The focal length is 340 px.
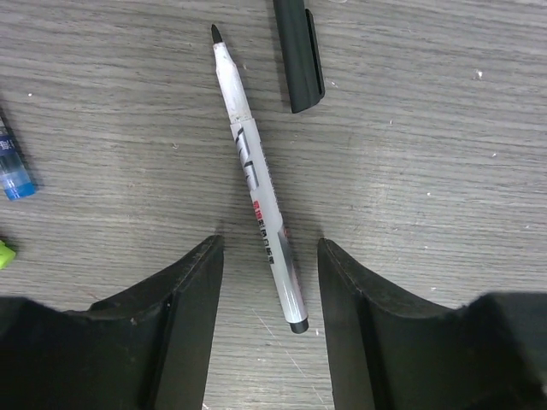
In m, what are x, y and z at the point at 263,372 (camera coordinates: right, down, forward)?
(-0.005, 0.086, 0.173)

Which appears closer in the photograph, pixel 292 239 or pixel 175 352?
pixel 175 352

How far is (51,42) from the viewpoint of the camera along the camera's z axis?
12.4cm

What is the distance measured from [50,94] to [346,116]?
0.386ft

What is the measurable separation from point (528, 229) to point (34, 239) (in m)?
0.227

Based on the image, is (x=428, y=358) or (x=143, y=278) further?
(x=143, y=278)

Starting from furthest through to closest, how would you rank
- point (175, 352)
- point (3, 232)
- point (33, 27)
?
point (3, 232), point (33, 27), point (175, 352)

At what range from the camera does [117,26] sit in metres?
0.124

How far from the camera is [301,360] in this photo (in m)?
0.172

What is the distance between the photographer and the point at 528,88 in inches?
5.47

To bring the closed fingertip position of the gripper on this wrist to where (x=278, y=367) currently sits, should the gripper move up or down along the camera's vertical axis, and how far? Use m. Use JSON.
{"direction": "down", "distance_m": 0.066}

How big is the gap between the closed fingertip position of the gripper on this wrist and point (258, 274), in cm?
1.7

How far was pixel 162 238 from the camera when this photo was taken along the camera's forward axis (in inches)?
5.86

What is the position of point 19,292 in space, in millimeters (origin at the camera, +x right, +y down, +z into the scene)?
(-117, 40, 152)

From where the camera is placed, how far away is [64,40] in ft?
0.409

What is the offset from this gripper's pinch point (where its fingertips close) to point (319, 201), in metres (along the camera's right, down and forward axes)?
(0.022, -0.019, -0.002)

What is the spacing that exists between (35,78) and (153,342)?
0.120 m

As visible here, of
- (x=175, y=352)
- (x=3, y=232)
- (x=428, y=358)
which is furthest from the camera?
(x=3, y=232)

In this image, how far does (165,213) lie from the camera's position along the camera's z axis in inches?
5.73

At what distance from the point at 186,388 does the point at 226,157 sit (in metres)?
0.086

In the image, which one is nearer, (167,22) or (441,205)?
(167,22)

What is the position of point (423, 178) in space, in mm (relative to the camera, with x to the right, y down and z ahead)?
(66, -13, 147)

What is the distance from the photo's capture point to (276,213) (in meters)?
0.140

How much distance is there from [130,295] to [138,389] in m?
0.023

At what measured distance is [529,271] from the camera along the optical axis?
0.538ft

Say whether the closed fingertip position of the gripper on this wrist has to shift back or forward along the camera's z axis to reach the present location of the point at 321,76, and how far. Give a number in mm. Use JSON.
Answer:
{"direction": "back", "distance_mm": 20}

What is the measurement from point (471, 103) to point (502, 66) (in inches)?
0.72
